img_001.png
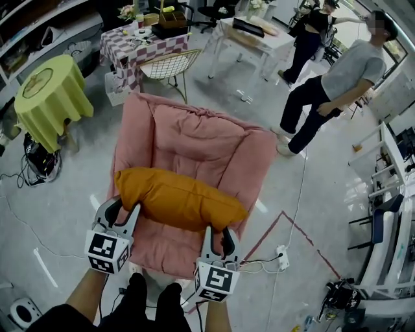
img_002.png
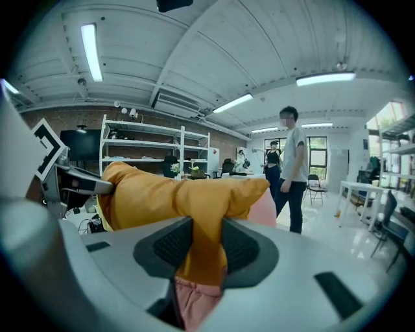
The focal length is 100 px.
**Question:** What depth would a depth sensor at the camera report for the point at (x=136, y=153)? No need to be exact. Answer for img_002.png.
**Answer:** The point at (x=136, y=153) sits about 2.3 m away.

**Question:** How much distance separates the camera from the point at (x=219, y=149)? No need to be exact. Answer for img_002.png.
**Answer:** Somewhere near 4.4 m.

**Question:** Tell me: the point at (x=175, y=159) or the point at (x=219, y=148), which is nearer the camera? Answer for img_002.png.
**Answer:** That would be the point at (x=175, y=159).

